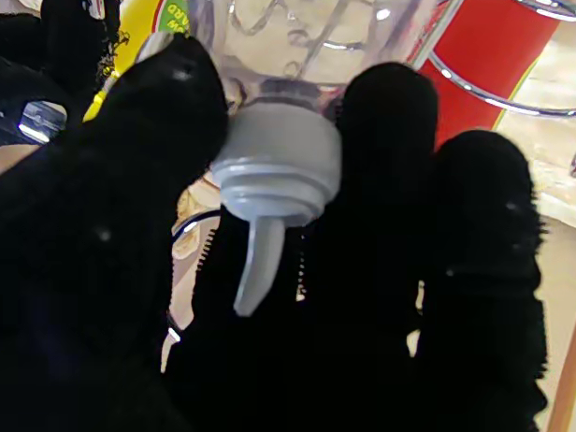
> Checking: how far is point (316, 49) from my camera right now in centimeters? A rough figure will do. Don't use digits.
eleven centimetres
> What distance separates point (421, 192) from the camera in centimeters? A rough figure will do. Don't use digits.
eleven centimetres
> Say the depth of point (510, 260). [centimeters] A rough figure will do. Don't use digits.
eleven centimetres
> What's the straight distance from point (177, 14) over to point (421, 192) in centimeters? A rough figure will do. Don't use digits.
twenty-three centimetres
